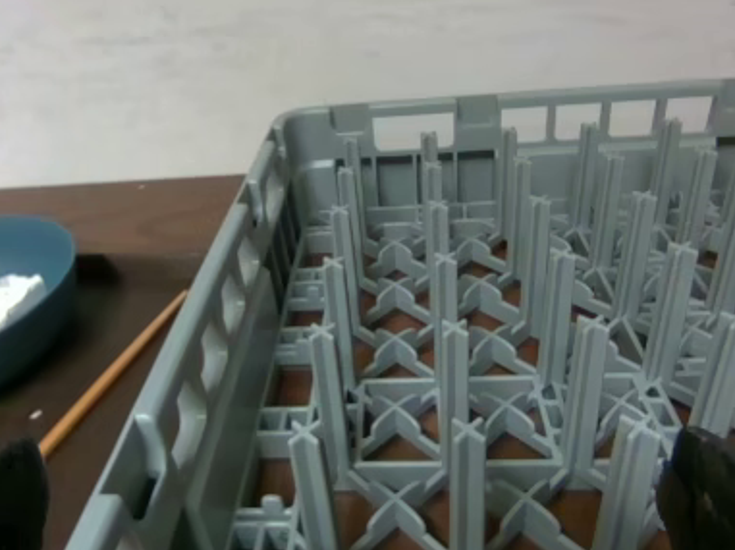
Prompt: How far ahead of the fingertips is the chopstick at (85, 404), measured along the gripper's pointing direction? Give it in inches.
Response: 8

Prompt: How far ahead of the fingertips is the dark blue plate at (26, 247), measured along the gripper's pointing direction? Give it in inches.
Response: 14

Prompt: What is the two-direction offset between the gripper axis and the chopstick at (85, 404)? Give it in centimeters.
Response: left by 15, then down by 15

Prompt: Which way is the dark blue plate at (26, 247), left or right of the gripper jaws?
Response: left

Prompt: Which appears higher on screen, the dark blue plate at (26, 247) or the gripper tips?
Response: the dark blue plate at (26, 247)

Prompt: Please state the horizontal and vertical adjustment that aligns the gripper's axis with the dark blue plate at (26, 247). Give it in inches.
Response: left by 9, then down by 5

